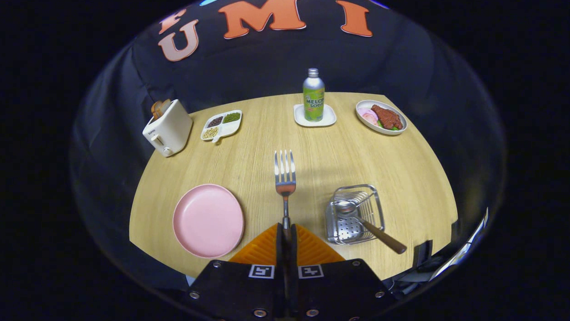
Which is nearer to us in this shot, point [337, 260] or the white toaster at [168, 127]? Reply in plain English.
point [337, 260]

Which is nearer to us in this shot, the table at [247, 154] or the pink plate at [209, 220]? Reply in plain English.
the pink plate

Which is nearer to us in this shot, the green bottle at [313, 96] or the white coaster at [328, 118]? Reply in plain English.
the green bottle

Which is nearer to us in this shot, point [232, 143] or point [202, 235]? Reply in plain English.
point [202, 235]

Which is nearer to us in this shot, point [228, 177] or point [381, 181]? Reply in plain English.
point [381, 181]

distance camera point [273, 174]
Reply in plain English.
354 mm, roughly.

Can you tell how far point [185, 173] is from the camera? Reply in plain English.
Somewhere near 399 mm.

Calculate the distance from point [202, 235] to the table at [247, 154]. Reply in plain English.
About 272 mm, straight-line.

